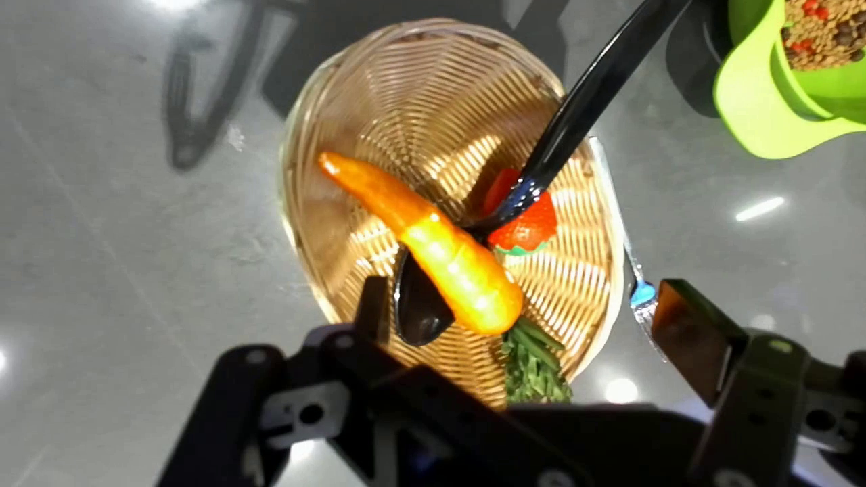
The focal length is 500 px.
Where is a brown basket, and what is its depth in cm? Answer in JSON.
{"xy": [431, 102], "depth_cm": 27.2}
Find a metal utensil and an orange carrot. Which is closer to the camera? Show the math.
Metal utensil: at (641, 293), depth ≈ 42.6 cm
Orange carrot: at (482, 295), depth ≈ 22.9 cm
Depths: 22.9 < 42.6
Answer: orange carrot
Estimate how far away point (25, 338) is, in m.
0.36
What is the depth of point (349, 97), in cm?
23.7
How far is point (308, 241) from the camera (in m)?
0.23
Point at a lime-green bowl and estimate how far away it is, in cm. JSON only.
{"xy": [789, 109], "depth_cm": 30.7}
